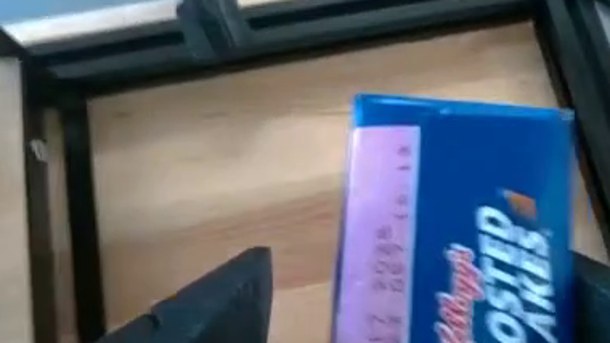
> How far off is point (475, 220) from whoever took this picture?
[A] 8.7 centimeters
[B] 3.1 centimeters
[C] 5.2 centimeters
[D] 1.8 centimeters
[A]
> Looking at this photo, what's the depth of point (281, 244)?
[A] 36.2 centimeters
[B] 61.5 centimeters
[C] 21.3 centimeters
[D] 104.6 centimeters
[C]
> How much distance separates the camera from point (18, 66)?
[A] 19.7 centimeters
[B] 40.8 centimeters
[A]
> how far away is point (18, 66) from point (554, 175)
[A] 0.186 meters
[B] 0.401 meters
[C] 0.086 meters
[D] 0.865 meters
[A]
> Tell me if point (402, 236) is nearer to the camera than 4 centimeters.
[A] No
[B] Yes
[A]
